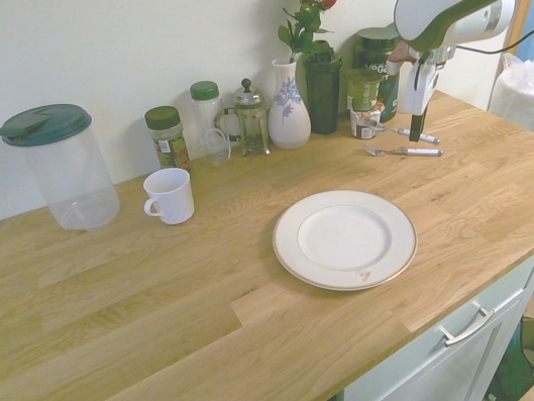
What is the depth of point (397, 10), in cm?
55.2
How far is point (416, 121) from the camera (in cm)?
77.2
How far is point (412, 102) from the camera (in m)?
0.662
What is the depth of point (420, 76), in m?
0.639
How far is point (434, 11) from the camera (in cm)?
50.1
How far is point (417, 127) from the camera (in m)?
0.781
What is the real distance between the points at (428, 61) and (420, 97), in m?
0.066
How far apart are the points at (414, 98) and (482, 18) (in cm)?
15.8
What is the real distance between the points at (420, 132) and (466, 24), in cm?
27.6
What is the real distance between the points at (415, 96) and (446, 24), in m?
0.162
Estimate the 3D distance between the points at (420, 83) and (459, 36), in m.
0.105
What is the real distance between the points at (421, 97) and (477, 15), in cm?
15.4
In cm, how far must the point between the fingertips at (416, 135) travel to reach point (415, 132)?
1.7
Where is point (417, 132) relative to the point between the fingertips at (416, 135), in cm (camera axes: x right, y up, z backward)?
-0.2, 0.4, 1.8
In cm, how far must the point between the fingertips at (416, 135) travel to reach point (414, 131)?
1.9
